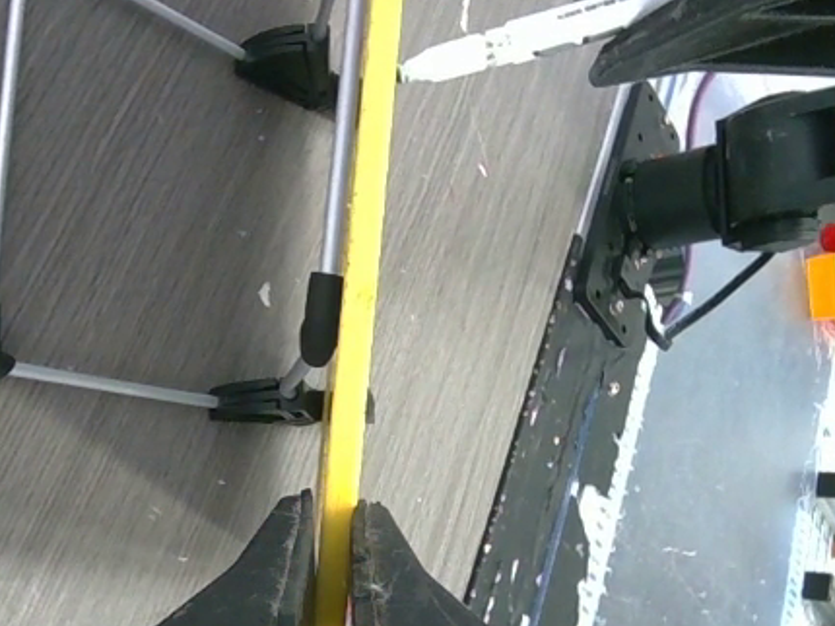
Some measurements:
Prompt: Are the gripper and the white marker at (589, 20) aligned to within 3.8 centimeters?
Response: nope

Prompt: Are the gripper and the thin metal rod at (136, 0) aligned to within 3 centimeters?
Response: nope

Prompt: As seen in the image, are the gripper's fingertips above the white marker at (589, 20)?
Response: Nope.

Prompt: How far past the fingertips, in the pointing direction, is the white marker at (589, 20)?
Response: Around 12.4 centimeters to go.

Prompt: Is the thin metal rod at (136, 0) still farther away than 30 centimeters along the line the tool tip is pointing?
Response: nope

